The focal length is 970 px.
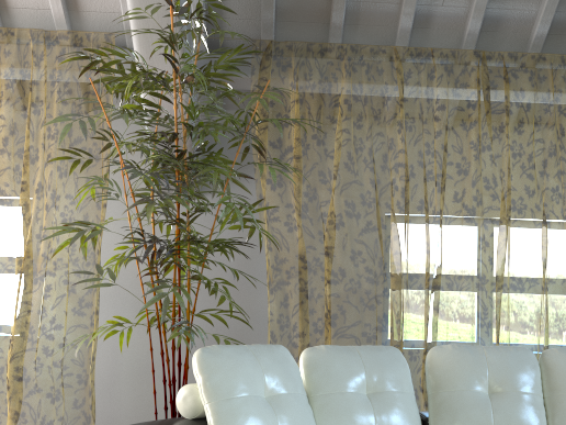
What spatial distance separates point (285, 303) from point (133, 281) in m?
5.42

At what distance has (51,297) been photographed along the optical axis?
12653 mm

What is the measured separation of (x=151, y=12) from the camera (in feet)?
15.8

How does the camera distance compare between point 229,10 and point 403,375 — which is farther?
point 229,10

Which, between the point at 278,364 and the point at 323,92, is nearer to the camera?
the point at 278,364

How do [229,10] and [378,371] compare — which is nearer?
[378,371]

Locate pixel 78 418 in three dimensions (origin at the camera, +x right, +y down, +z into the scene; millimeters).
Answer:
(-2617, 2639, 12750)

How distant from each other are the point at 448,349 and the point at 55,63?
1000cm

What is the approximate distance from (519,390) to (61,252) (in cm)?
991

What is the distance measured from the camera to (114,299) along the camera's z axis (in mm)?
6722

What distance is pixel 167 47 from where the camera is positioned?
5.23m

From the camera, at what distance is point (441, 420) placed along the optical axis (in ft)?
12.7

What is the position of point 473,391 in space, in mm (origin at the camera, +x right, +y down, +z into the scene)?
(767, 719, 3916)

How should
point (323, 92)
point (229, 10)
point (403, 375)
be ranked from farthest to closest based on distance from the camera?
point (323, 92) → point (229, 10) → point (403, 375)

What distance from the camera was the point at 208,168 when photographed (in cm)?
457

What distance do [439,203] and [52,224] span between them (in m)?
4.72

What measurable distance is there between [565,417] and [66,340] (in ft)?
32.5

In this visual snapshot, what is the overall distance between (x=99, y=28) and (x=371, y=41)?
1731 millimetres

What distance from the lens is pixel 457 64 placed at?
465 inches

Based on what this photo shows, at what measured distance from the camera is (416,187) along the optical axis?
11899 mm

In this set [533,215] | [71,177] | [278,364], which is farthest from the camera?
[71,177]

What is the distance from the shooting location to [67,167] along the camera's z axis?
12.1 metres

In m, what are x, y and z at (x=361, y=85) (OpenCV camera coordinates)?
(0.98, -1.58, 12.01)
